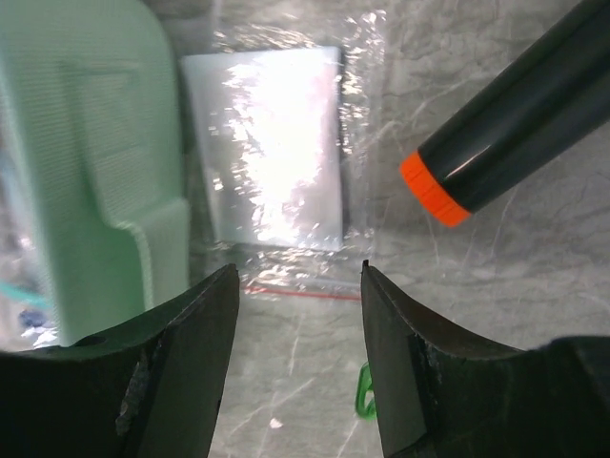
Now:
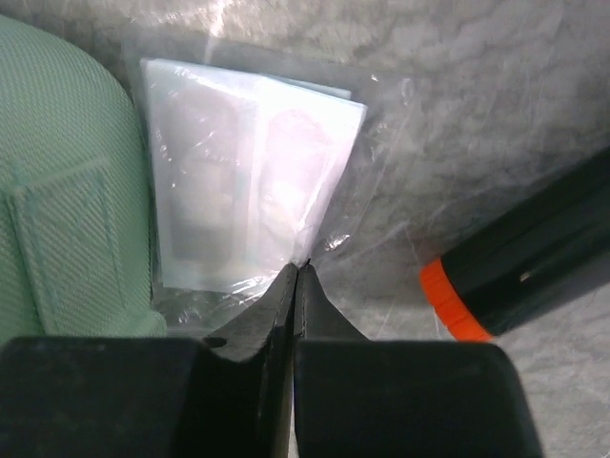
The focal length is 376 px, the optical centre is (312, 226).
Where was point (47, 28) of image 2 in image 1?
out of view
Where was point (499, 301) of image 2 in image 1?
[464, 170]
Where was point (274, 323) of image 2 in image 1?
on the gripper
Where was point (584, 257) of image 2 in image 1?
[538, 117]
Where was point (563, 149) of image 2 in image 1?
[531, 35]
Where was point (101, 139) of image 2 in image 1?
[136, 49]
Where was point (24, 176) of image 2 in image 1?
[75, 54]
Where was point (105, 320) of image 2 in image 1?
[137, 190]
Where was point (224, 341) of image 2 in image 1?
on the gripper
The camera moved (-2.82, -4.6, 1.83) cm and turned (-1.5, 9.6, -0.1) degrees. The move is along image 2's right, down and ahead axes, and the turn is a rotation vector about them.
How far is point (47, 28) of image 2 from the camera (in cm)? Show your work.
Same point in image 1: out of view, so can't triangulate
Depth ~ 12.2 cm
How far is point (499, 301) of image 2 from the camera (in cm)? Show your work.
Same point in image 1: (464, 170)
Lens distortion: small
With the camera's turn undone = (464, 170) rotated by (1.5, -9.6, 0.1) degrees = (395, 163)
Parallax in y = 163 - 301 = -138 px
Pixels from centre = 163 - 226 = -63 px
Depth = (focal length * move down - pixels from centre * move ahead) / parallax = (376 * (-4.6) - (-63) * 1.83) / (-138) = (-1729.6 - (-115.29)) / (-138) = -1614.31 / (-138) = 11.7 cm
